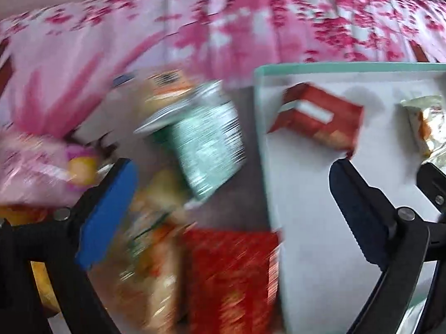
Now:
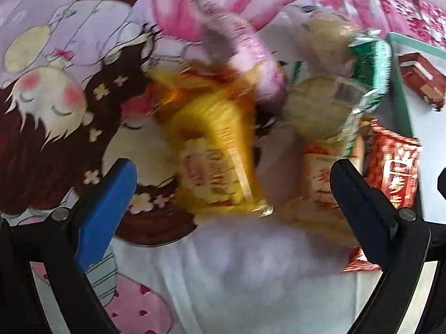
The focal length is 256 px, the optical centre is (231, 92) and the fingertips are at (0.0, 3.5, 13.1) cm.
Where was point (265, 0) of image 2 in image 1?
[110, 62]
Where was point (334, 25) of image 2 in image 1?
[141, 98]
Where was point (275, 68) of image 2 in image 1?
[69, 176]
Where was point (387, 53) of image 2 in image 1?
[221, 121]
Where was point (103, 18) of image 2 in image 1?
out of view
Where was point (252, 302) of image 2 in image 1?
out of view
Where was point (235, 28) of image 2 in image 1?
[4, 159]
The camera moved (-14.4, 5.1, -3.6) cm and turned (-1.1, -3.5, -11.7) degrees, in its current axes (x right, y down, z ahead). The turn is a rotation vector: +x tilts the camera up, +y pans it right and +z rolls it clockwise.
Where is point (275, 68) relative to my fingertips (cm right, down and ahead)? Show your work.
Match in image 1: (69, 176)
Lens distortion: too large to triangulate
Estimated depth: about 18.8 cm
Right of the camera = (x - centre x) * depth / focal length = (275 - 231) * 18.8 / 256 = 3.2 cm
Down from the camera = (y - centre y) * depth / focal length = (68 - 92) * 18.8 / 256 = -1.8 cm
From the fingertips = (right, down, depth) - fingertips = (3.2, -1.8, 18.8) - (0.0, 3.5, 13.1) = (3.2, -5.3, 5.7) cm
Is that point where the fingertips would close? no
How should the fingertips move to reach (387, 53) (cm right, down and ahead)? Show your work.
Match in image 1: (221, 121)
Lens distortion: too large to triangulate
Estimated depth: about 20.4 cm
Right of the camera: about 14.5 cm
Down from the camera: about -3.6 cm
From the fingertips = (right, down, depth) - fingertips = (14.5, -3.6, 20.4) - (0.0, 3.5, 13.1) = (14.5, -7.1, 7.3) cm
Is that point where the fingertips would close? no
